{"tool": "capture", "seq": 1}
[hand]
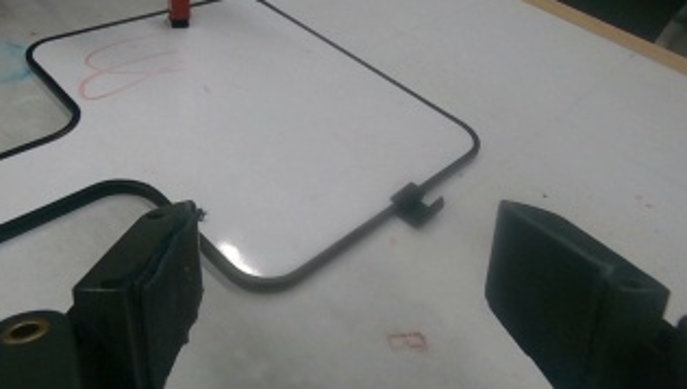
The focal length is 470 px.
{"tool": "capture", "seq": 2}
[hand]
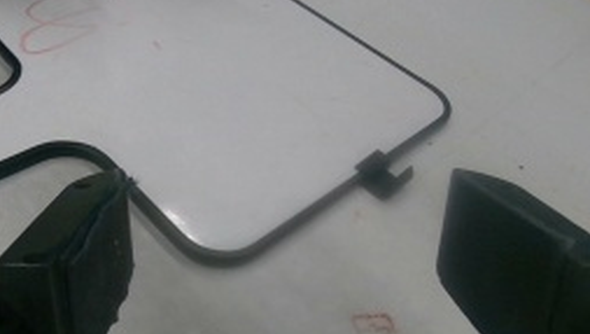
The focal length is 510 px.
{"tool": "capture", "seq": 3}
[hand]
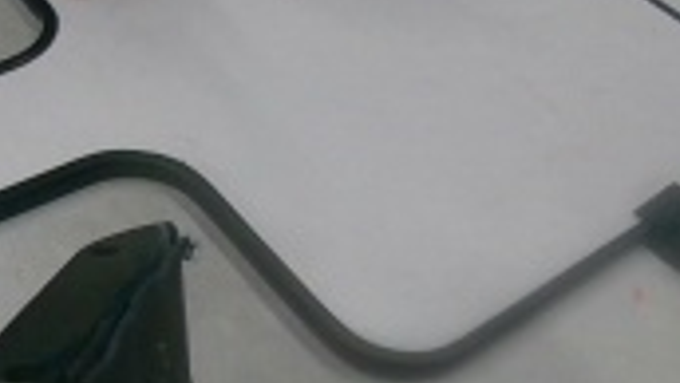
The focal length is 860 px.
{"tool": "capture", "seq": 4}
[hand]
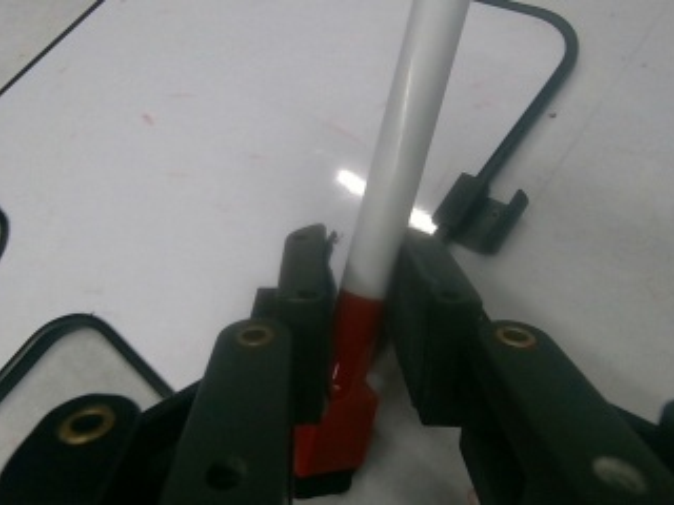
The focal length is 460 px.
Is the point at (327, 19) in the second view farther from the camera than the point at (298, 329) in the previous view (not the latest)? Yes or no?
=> Yes.
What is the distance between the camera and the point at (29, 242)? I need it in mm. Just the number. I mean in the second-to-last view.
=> 177
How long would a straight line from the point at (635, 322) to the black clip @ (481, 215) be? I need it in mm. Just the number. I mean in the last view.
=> 42
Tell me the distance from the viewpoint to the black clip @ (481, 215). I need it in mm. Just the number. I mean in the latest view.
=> 121
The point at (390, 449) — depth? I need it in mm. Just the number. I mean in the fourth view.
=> 102
